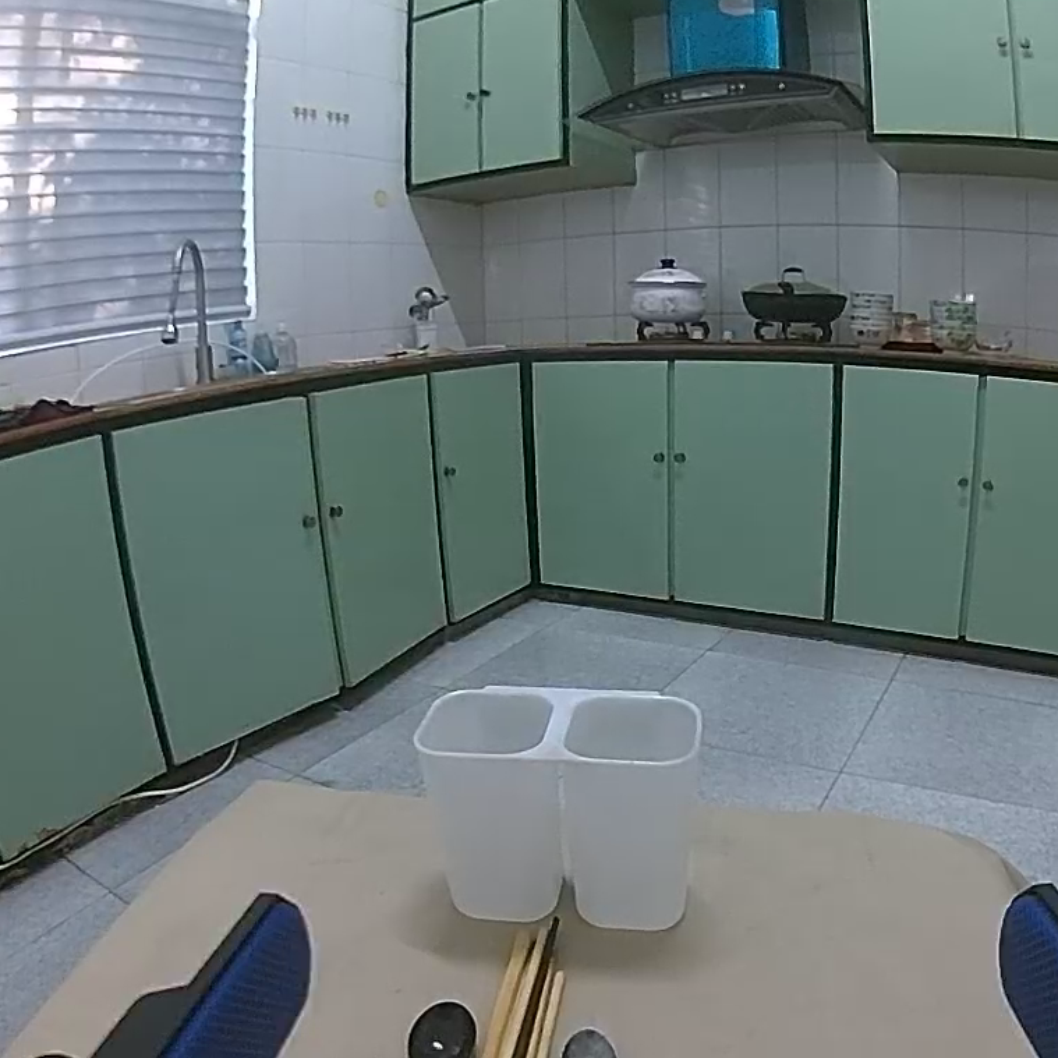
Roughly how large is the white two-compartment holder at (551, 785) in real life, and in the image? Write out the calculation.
Physical size ≈ 14.2 cm
Edges: (430, 800), (692, 813)
Size in pixels = √((692 − 430)² + (813 − 800)²) = 262 px
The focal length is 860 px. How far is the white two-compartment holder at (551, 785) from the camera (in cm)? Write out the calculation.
Depth = focal length × physical size ÷ size in pixels = 860 × 14.2 ÷ 262 = 46.6 cm
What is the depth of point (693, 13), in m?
2.045
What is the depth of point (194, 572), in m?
1.515
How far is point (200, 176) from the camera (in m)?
1.811
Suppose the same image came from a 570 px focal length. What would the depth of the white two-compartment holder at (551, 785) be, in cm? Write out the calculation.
Depth = focal length × physical size ÷ size in pixels = 570 × 14.2 ÷ 262 = 30.9 cm
